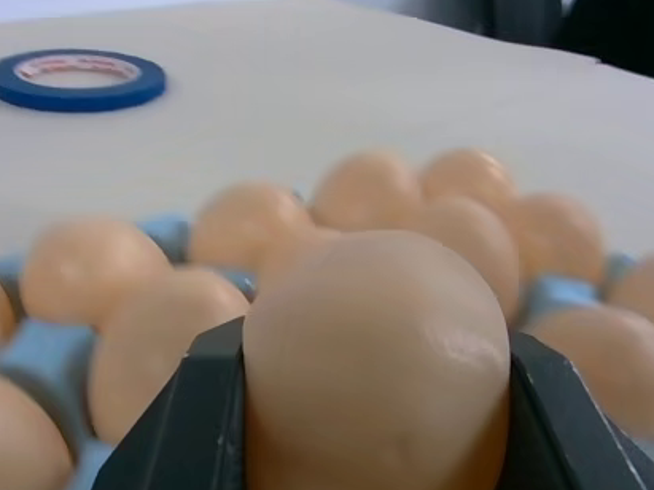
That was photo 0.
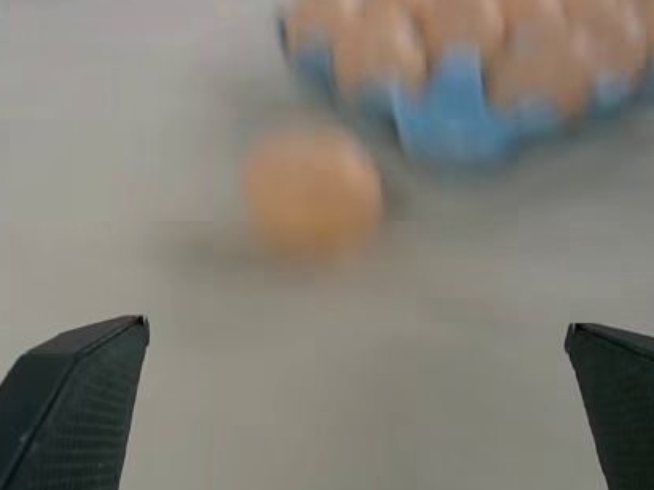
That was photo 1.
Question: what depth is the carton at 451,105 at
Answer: 270 millimeters

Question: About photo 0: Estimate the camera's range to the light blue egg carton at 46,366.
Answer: 142 millimeters

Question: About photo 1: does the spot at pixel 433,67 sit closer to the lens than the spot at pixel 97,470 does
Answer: no

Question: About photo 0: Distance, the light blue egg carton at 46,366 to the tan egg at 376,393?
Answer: 101 millimeters

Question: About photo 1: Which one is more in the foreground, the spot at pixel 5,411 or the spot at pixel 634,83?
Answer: the spot at pixel 5,411

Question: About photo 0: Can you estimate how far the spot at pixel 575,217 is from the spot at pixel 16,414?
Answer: 183 millimeters

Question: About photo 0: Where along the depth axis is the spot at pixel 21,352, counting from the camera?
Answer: 146 millimeters

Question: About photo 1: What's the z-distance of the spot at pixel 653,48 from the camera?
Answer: 308 millimeters

